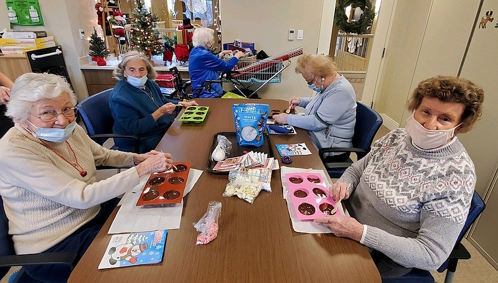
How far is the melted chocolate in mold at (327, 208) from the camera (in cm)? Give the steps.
Opposite edges: (319, 208), (335, 208)
Real size ≈ 6.4 cm
Size in the image = 335 - 319 = 16 px
Focal length ≈ 270 px
Depth = focal length · real size / size in the image = 270 · 6.4 / 16 = 108.0 cm
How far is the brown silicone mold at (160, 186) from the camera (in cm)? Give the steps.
Opposite edges: (136, 205), (189, 164)
Real size ≈ 27.6 cm
Size in the image = √((189 - 136)² + (205 - 164)²) = 67 px
Depth = focal length · real size / size in the image = 270 · 27.6 / 67 = 111.2 cm
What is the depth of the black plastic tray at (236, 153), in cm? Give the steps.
Opposite edges: (208, 155), (274, 154)
Real size ≈ 37.2 cm
Size in the image = √((274 - 208)² + (155 - 154)²) = 66 px
Depth = focal length · real size / size in the image = 270 · 37.2 / 66 = 152.2 cm
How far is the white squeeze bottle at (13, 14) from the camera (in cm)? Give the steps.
Opposite edges: (9, 6), (14, 23)
Real size ≈ 22.7 cm
Size in the image = √((14 - 9)² + (23 - 6)²) = 18 px
Depth = focal length · real size / size in the image = 270 · 22.7 / 18 = 340.5 cm
